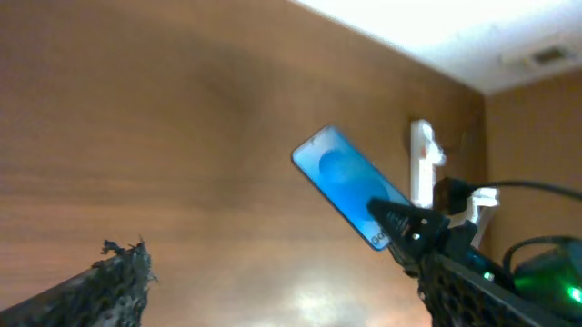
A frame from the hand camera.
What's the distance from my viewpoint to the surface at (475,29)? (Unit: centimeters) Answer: That's 66.1 cm.
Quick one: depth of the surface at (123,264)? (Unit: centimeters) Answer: It's about 8.4 cm away.
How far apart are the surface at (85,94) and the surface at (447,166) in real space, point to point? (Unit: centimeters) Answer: About 85.1 cm apart.
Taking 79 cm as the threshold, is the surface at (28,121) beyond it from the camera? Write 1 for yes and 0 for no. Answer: 0
